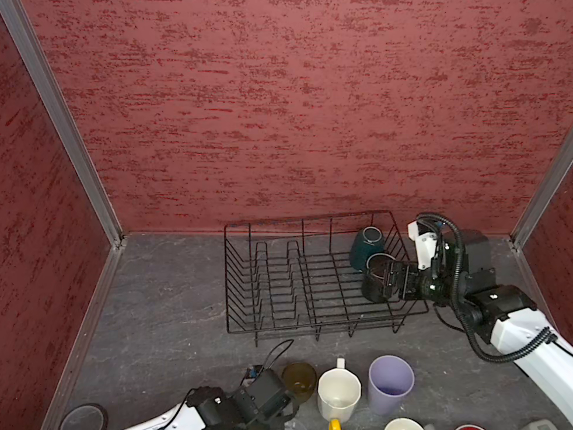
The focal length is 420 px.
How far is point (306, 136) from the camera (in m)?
1.018
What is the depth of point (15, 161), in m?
0.837
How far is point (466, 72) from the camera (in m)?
0.903
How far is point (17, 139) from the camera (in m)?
0.839
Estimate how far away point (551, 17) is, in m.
0.825
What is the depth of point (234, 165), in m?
1.083
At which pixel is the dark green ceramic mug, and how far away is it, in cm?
(370, 241), 105.0 cm
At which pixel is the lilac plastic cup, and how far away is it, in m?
(390, 377), 0.851 m
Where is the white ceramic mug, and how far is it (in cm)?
(338, 388), 87.7 cm
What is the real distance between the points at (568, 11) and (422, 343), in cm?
73.9
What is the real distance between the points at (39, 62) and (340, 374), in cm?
88.5
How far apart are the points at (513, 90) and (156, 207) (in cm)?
94.4
